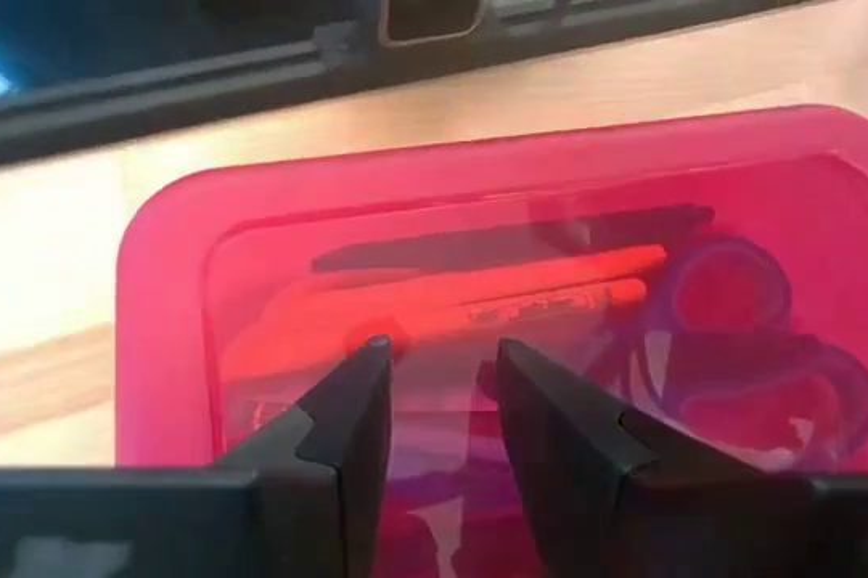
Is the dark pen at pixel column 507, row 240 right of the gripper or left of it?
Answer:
The dark pen at pixel column 507, row 240? right.
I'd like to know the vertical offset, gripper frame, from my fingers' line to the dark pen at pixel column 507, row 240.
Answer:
Approximately 0.019 m up.
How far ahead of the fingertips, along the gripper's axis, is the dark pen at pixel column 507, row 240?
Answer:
0.040 m.
